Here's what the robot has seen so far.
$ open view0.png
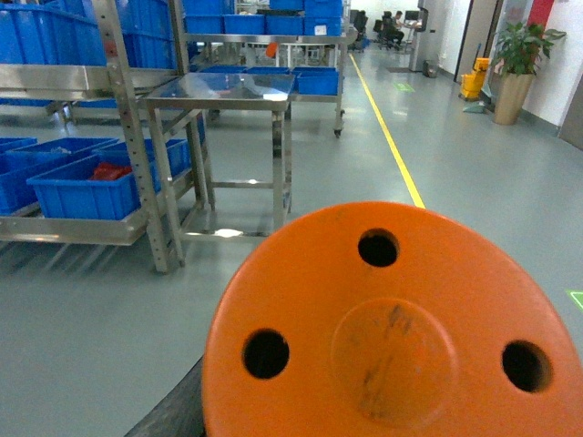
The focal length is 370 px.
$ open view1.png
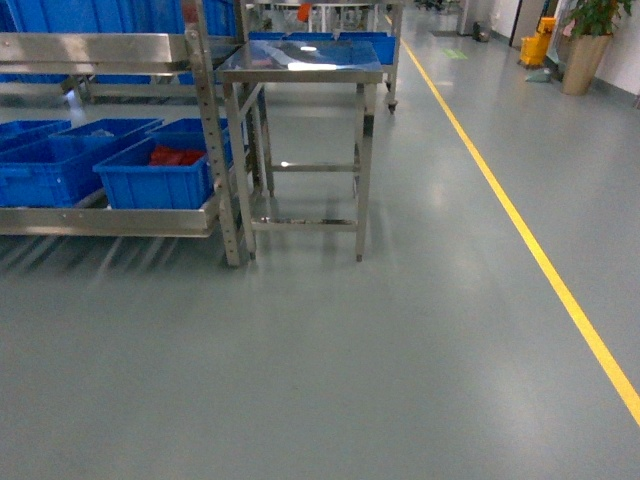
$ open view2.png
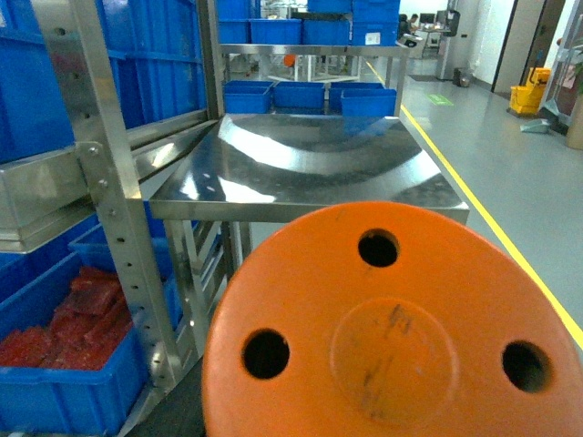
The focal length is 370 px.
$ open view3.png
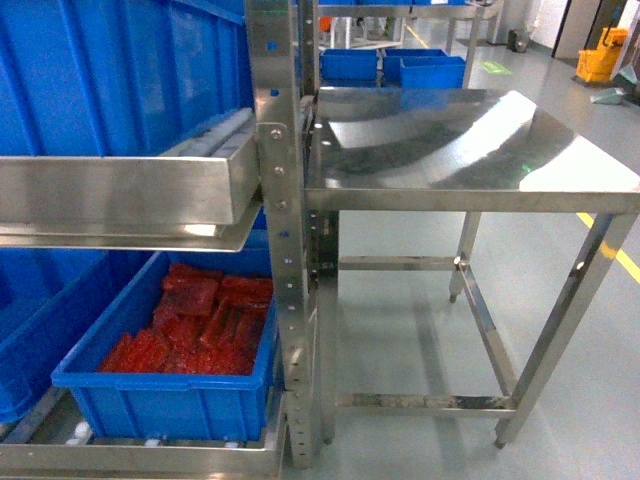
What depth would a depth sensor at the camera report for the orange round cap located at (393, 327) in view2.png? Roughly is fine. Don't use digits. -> Seven centimetres
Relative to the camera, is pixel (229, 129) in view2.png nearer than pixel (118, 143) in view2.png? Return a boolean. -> False
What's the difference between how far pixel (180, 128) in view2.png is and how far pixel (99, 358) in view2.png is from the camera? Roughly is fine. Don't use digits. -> Twelve centimetres
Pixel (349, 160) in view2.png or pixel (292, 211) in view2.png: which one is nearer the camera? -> Pixel (292, 211) in view2.png
